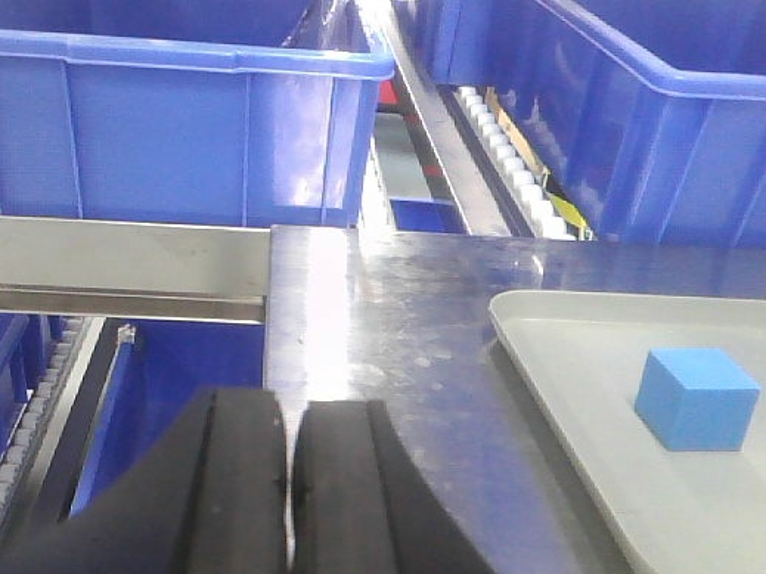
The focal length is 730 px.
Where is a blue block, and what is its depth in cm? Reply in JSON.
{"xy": [697, 399], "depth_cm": 32.6}
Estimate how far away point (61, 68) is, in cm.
52.6
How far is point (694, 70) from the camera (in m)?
0.971
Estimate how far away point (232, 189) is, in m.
0.592
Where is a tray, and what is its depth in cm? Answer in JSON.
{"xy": [684, 512], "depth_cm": 30.3}
